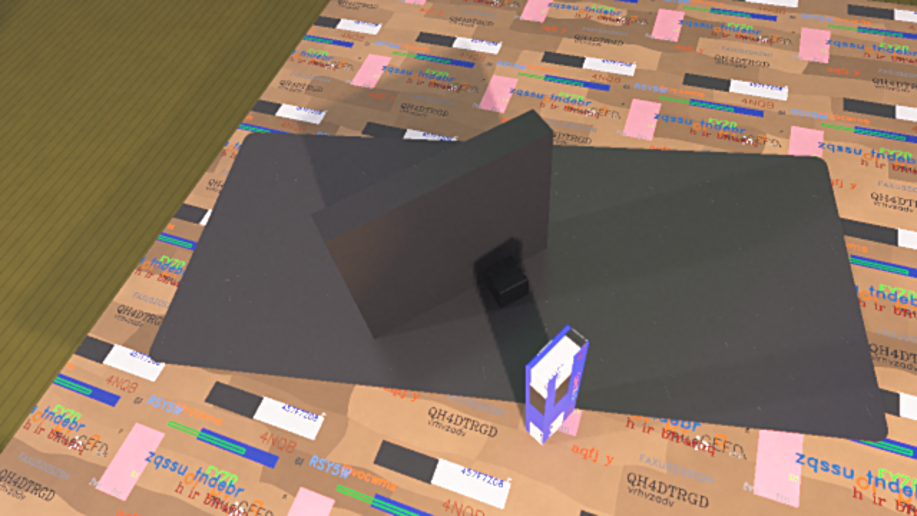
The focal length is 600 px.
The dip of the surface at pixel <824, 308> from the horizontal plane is 0°.
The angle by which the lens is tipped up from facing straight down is 33°.
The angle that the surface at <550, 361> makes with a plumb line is 90°.
